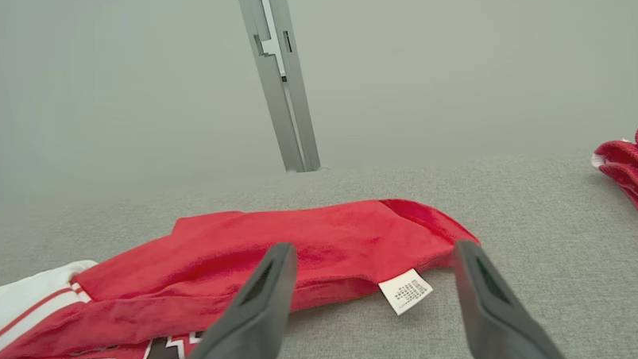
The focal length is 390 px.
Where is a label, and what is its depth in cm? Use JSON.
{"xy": [404, 293], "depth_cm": 24.7}
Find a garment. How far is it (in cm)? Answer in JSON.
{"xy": [210, 255], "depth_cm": 24.5}
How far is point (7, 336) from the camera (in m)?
0.224
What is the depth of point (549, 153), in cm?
45.2
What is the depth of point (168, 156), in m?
0.829
